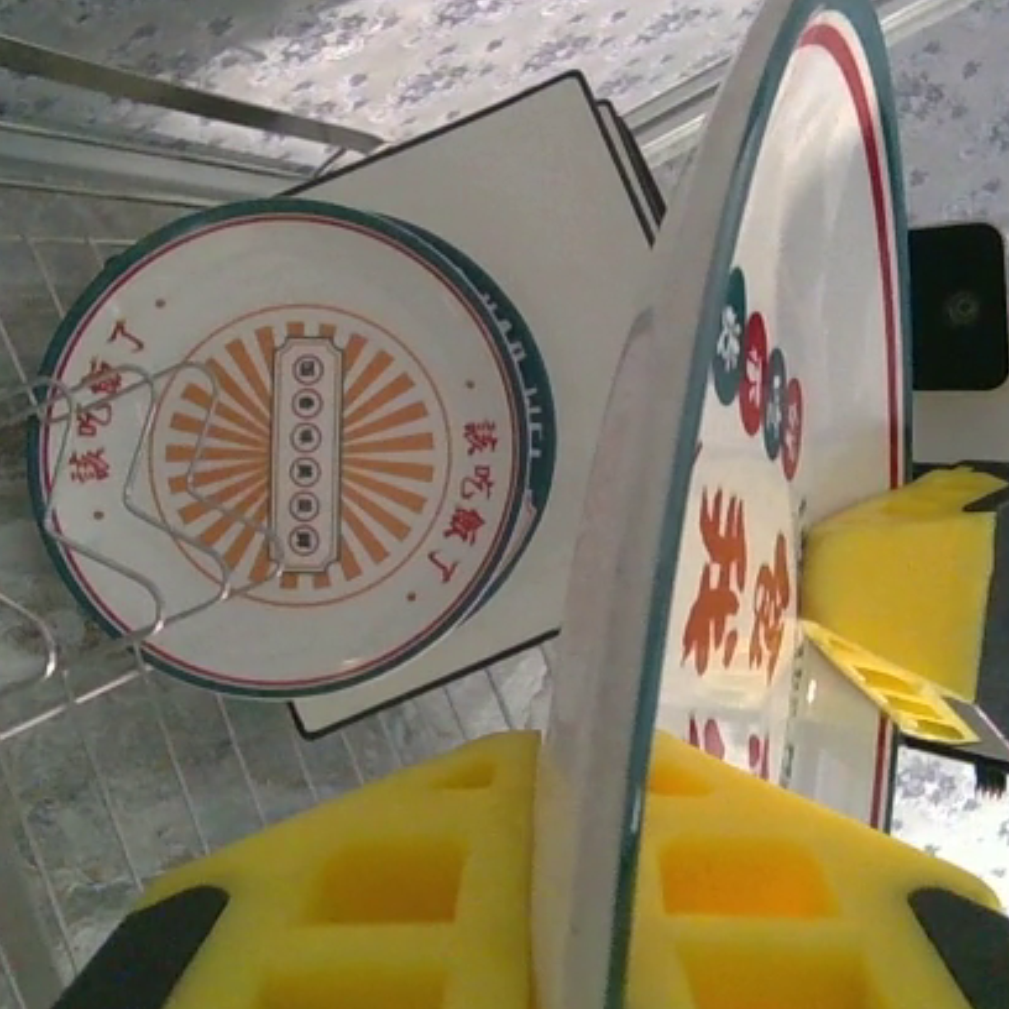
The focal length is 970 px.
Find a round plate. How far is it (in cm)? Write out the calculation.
Location: (302, 495)
Edges: (70, 585), (483, 310)
Apparent span = sqrt((483 - 70)^2 + (585 - 310)^2) = 496 px
Physical span ≈ 17.9 cm
Depth = focal length * physical span / apparent span = 970 * 17.9 / 496 = 35.0 cm
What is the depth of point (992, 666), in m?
0.178
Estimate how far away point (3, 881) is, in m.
0.206
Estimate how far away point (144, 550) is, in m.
0.353
